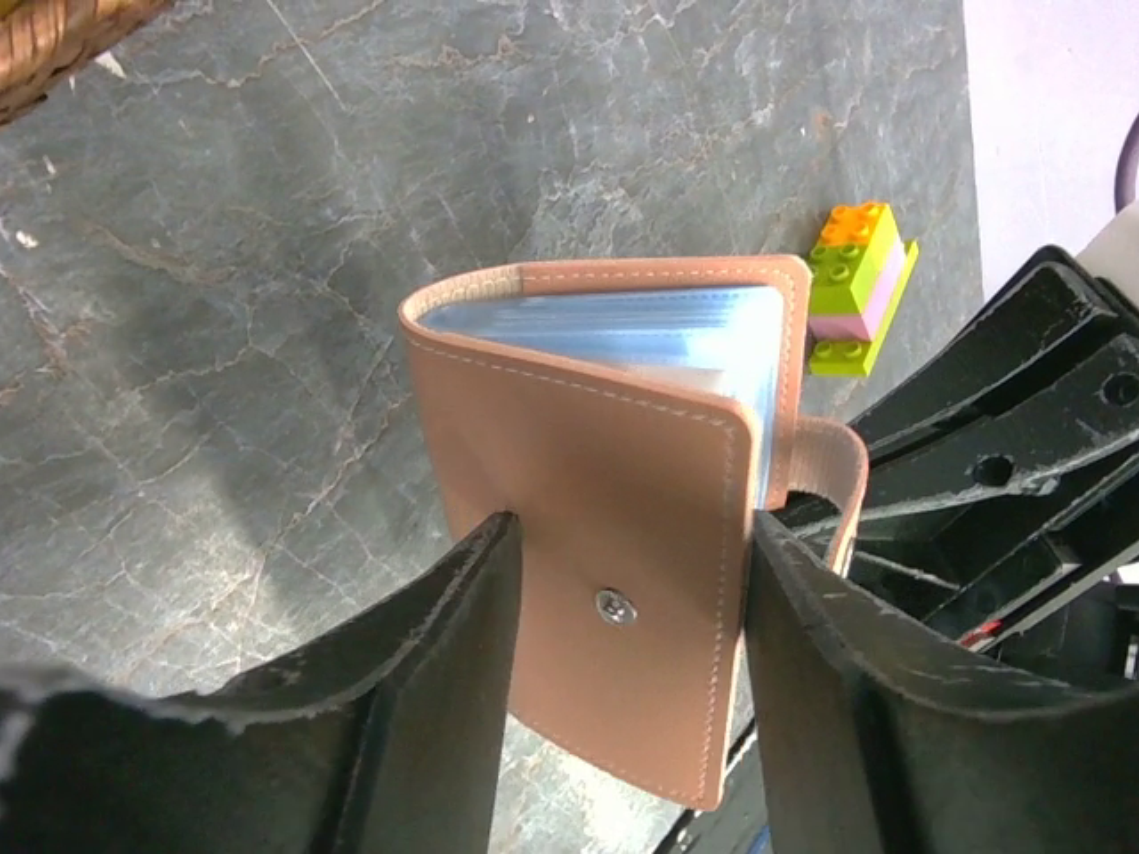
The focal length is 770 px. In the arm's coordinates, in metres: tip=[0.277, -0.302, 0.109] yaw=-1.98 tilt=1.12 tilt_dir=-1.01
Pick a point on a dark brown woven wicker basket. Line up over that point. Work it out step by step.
Dark brown woven wicker basket: at (52, 34)
Going straight down, the gripper lands at: (359, 485)
Error right in the picture ≈ -0.085 m
Error up in the picture ≈ 0.070 m
Picture right, in the arm's axes = (cos(yaw), sin(yaw)) = (cos(-1.98), sin(-1.98)) = (-0.398, -0.917)
Picture up, in the arm's axes = (-sin(yaw), cos(yaw)) = (0.917, -0.398)
Move = error right × picture right + error up × picture up = -0.085 × (-0.398, -0.917) + 0.070 × (0.917, -0.398) = (0.098, 0.050) m
New position = tip + move = (0.277, -0.302) + (0.098, 0.050) = (0.375, -0.252) m
Distance to move = √(0.098² + 0.050²) = 0.110 m
Lined up already (within 0.02 m)? 0.110 ≥ 0.02, so no
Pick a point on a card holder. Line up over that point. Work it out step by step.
Card holder: at (591, 445)
Going straight down, the gripper lands at: (359, 485)
Error right in the picture ≈ -0.021 m, after correcting for the viewing angle (in raw pixels, the point is right of the landing spot)
Error up in the picture ≈ 0.017 m
Picture right, in the arm's axes = (cos(yaw), sin(yaw)) = (cos(-1.98), sin(-1.98)) = (-0.398, -0.917)
Picture up, in the arm's axes = (-sin(yaw), cos(yaw)) = (0.917, -0.398)
Move = error right × picture right + error up × picture up = -0.021 × (-0.398, -0.917) + 0.017 × (0.917, -0.398) = (0.024, 0.012) m
New position = tip + move = (0.277, -0.302) + (0.024, 0.012) = (0.301, -0.290) m
Distance to move = √(0.024² + 0.012²) = 0.027 m
Lined up already (within 0.02 m)? 0.027 ≥ 0.02, so no
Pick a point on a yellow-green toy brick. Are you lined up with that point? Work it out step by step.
Yellow-green toy brick: at (844, 356)
Going straight down, the gripper lands at: (359, 485)
Error right in the picture ≈ 0.264 m
Error up in the picture ≈ 0.042 m
Picture right, in the arm's axes = (cos(yaw), sin(yaw)) = (cos(-1.98), sin(-1.98)) = (-0.398, -0.917)
Picture up, in the arm's axes = (-sin(yaw), cos(yaw)) = (0.917, -0.398)
Move = error right × picture right + error up × picture up = 0.264 × (-0.398, -0.917) + 0.042 × (0.917, -0.398) = (-0.067, -0.259) m
New position = tip + move = (0.277, -0.302) + (-0.067, -0.259) = (0.210, -0.561) m
Distance to move = √((-0.067)² + (-0.259)²) = 0.268 m
Lined up (within 0.02 m)? 0.268 ≥ 0.02, so no
